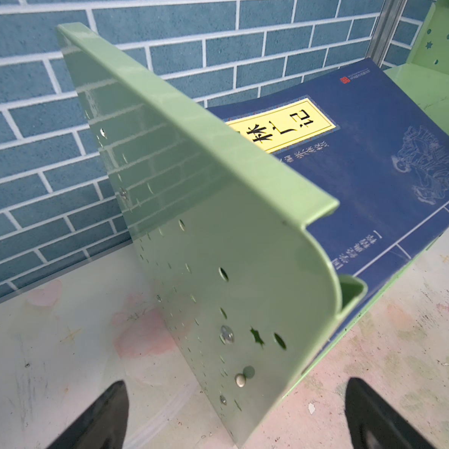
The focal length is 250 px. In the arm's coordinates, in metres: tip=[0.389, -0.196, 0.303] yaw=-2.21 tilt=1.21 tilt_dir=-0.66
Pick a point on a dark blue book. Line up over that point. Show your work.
Dark blue book: at (342, 127)
Where the gripper would land: below the image
Error right in the image: about 0.068 m
Error up in the image: about 0.130 m
Image right, in the arm's axes = (cos(yaw), sin(yaw)) = (cos(-2.21), sin(-2.21)) = (-0.597, -0.803)
Image up, in the arm's axes = (-sin(yaw), cos(yaw)) = (0.803, -0.597)
Move = error right * image right + error up * image up = 0.068 * (-0.597, -0.803) + 0.130 * (0.803, -0.597) = (0.064, -0.132) m
New position = tip + move = (0.389, -0.196) + (0.064, -0.132) = (0.453, -0.328) m
Distance to move = sqrt(0.064^2 + (-0.132)^2) = 0.147 m
Already lined up (within 0.02 m)? 0.147 >= 0.02, so no
